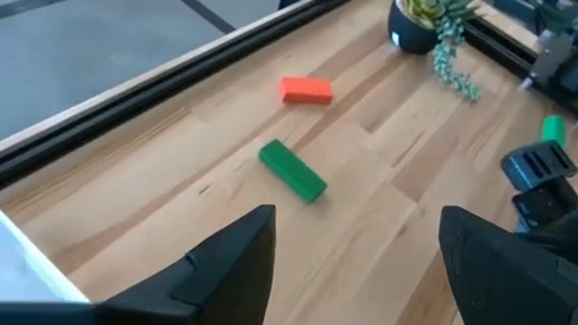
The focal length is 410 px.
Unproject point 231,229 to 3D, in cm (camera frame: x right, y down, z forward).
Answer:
(-1.2, 1.4, 8.9)

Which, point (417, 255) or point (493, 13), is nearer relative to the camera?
point (417, 255)

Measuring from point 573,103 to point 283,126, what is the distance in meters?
0.493

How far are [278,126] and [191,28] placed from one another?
158.8 cm

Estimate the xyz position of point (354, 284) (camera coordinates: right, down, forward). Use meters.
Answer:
(0.061, 0.111, 0.370)

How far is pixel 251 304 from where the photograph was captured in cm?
8.4

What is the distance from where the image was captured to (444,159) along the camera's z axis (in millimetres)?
494

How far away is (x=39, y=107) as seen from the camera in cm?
143.9

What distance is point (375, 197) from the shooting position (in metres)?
0.435

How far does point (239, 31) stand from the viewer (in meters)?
0.527

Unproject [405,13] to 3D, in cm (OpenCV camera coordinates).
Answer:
(16.8, -21.5, 56.8)

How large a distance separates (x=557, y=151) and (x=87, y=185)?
1.295 ft

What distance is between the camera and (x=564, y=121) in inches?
24.13

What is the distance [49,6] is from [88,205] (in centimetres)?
174.3

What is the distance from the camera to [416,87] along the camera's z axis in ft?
1.869

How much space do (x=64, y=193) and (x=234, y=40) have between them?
0.262 meters

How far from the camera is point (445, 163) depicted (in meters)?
0.491

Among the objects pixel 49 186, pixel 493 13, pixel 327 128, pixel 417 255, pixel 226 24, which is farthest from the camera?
pixel 226 24

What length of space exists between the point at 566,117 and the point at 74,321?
755mm

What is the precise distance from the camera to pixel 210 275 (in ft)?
0.226

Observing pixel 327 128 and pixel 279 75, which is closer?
pixel 327 128

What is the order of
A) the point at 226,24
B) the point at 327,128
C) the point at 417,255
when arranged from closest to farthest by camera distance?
the point at 417,255, the point at 327,128, the point at 226,24
